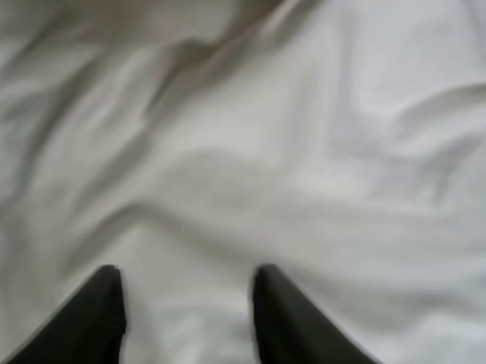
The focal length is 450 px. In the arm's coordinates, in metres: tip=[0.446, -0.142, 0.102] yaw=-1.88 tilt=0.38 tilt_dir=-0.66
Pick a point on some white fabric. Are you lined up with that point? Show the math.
White fabric: pixel (292, 82)
Where the gripper would land: (156, 179)
Error right in the picture ≈ 0.063 m
Error up in the picture ≈ 0.044 m
Picture right, in the arm's axes = (cos(yaw), sin(yaw)) = (cos(-1.88), sin(-1.88)) = (-0.304, -0.953)
Picture up, in the arm's axes = (-sin(yaw), cos(yaw)) = (0.953, -0.304)
Move = error right × picture right + error up × picture up = 0.063 × (-0.304, -0.953) + 0.044 × (0.953, -0.304) = (0.023, -0.073) m
Target = tip + move = (0.446, -0.142) + (0.023, -0.073) = (0.469, -0.215) m
Length of the move = √(0.023² + (-0.073)²) = 0.077 m
Lined up (within 0.02 m)? 0.077 ≥ 0.02, so no
